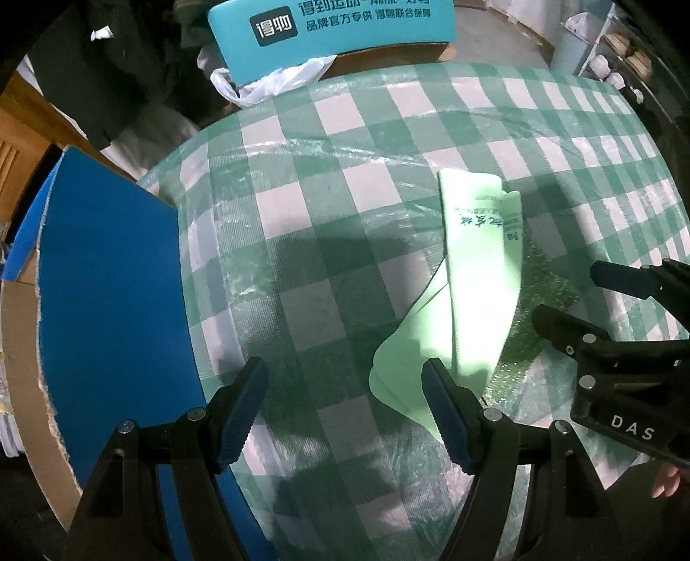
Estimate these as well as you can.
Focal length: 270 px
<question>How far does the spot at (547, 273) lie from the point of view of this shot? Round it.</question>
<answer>6 in</answer>
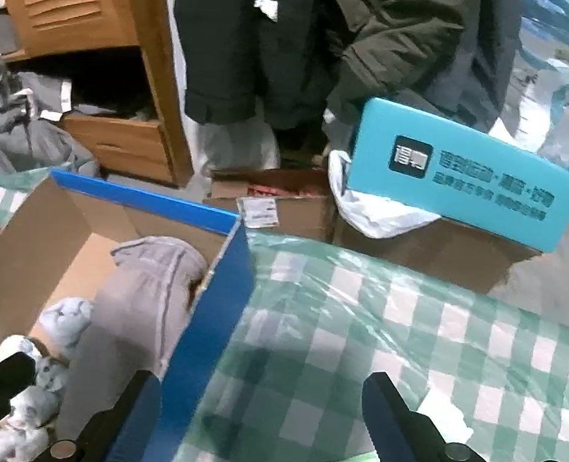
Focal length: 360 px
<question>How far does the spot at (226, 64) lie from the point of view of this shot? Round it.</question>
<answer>20 in</answer>
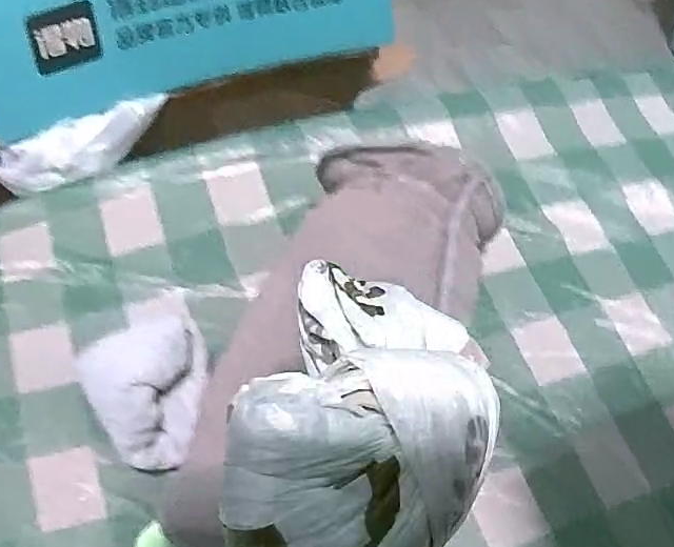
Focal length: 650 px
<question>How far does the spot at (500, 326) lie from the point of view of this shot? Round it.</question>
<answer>13 in</answer>
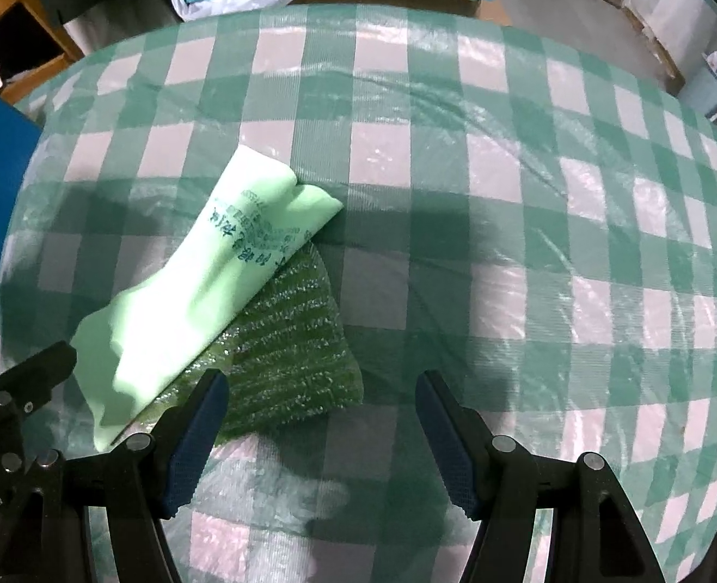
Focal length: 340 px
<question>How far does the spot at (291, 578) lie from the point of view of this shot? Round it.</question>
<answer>5 in</answer>
